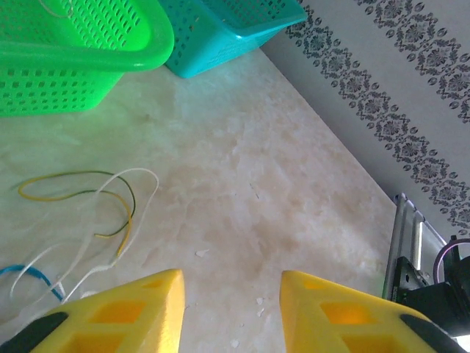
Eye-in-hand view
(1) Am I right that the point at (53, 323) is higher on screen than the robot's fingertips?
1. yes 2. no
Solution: 2
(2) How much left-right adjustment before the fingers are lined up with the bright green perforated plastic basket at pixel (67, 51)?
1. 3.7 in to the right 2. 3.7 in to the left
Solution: 2
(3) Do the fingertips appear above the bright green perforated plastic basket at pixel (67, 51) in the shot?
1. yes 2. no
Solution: 2
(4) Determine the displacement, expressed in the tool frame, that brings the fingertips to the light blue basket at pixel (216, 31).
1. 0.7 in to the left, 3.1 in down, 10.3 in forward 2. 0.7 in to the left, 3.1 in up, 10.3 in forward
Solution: 2
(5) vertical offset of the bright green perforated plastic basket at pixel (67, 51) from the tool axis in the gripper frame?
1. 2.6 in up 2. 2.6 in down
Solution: 1
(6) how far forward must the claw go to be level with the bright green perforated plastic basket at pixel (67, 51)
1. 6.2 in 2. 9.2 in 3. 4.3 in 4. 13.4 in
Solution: 3
